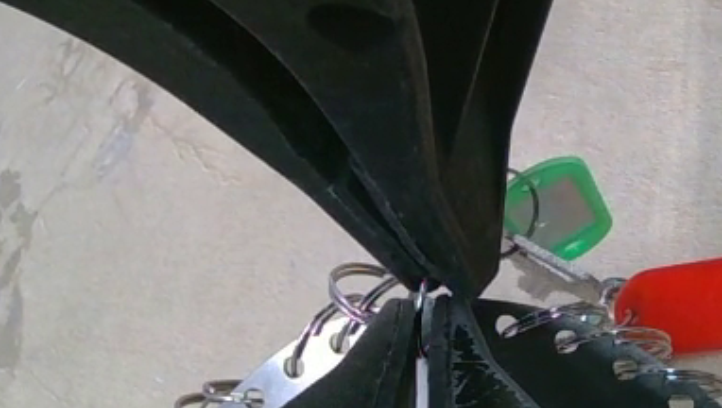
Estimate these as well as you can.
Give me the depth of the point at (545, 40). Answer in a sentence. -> Seen from the camera, the point at (545, 40) lies at a depth of 25.0cm.
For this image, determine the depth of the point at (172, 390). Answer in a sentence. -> The picture puts the point at (172, 390) at a depth of 26.1cm.
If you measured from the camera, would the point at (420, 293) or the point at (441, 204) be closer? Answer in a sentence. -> In this photo, of the point at (420, 293) and the point at (441, 204), the one closer to the camera is the point at (441, 204).
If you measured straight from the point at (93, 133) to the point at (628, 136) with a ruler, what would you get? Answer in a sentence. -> The straight-line distance between the point at (93, 133) and the point at (628, 136) is 21.6cm.
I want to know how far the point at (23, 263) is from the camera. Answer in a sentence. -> The camera sees the point at (23, 263) at a depth of 32.3cm.
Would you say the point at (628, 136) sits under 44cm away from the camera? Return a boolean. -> true
